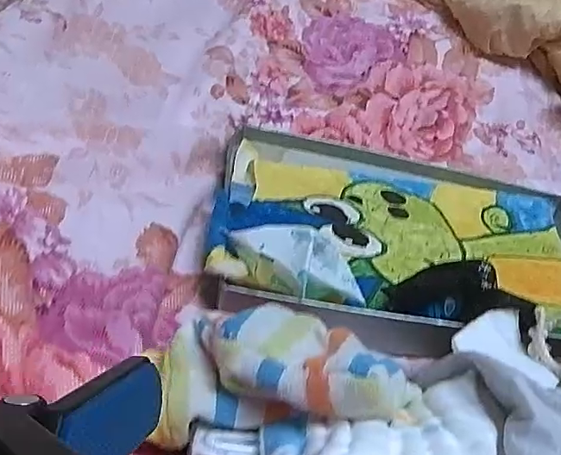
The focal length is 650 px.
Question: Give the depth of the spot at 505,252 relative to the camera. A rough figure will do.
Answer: Roughly 58 cm

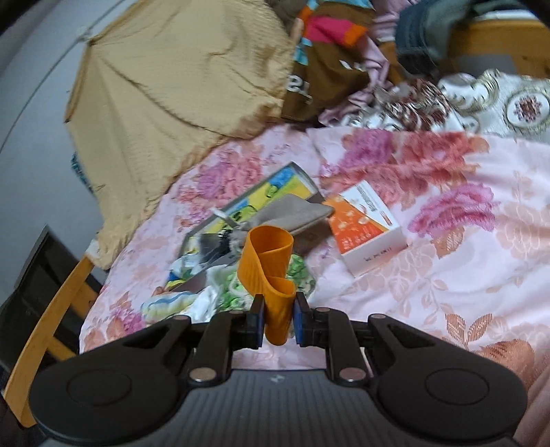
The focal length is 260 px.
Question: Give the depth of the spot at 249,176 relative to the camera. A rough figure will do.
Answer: Roughly 75 cm

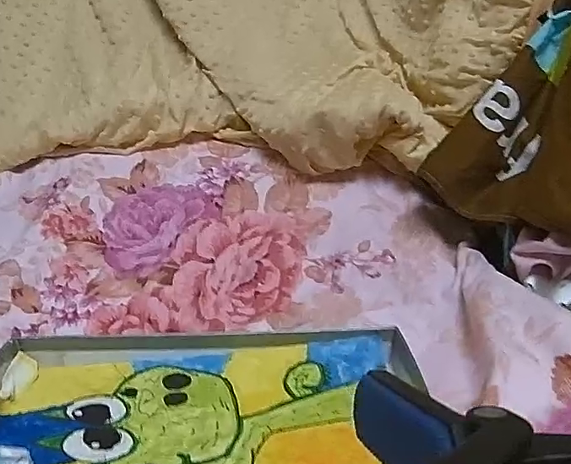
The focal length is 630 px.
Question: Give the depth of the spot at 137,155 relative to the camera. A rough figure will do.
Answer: Roughly 76 cm

